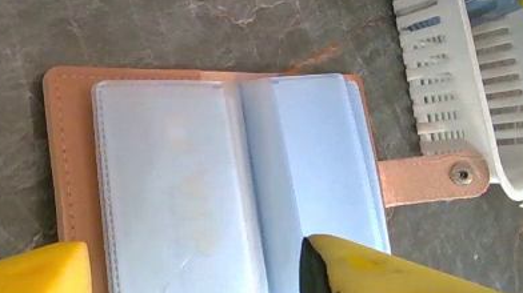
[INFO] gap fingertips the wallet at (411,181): 19.0 centimeters
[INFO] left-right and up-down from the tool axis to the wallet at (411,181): 10.4 centimeters right, then 8.5 centimeters down
